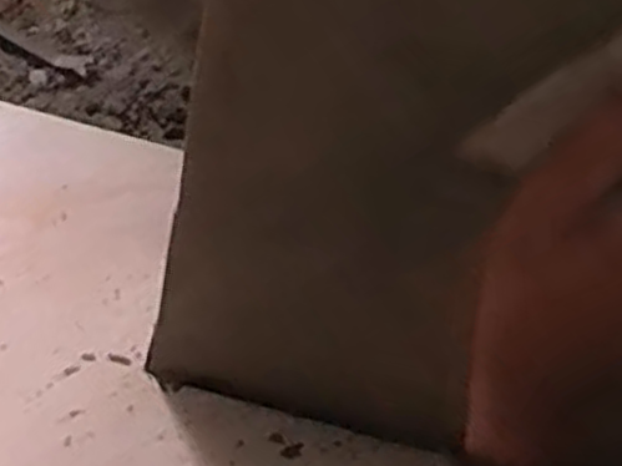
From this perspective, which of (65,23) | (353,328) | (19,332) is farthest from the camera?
(65,23)

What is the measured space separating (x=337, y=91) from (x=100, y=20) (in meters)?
0.632

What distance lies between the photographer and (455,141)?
375mm

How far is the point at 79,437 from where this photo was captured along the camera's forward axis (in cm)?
69.5

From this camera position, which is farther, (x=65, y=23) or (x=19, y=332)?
(x=65, y=23)

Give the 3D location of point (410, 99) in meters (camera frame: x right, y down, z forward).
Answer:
(0.038, -0.053, 0.363)

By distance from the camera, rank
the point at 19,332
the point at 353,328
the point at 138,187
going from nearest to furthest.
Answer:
the point at 353,328
the point at 19,332
the point at 138,187

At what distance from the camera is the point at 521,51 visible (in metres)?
0.327

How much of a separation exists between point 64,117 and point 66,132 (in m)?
0.021

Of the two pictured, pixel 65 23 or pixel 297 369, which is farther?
pixel 65 23

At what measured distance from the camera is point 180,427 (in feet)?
2.337

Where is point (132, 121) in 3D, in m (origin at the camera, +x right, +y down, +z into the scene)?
(-0.172, -0.108, 0.859)

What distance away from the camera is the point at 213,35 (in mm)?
348

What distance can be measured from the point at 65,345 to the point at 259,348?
17.0cm

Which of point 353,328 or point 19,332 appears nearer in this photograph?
point 353,328

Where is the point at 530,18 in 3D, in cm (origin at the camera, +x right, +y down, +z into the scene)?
(7.2, -7.2, 31.3)

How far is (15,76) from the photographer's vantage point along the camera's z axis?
0.849 metres

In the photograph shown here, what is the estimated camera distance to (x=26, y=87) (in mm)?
844

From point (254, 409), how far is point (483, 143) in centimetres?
42.2

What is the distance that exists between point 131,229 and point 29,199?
0.095m

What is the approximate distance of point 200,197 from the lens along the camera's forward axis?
453mm

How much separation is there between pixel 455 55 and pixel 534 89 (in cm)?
3.1

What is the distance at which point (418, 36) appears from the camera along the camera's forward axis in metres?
0.335
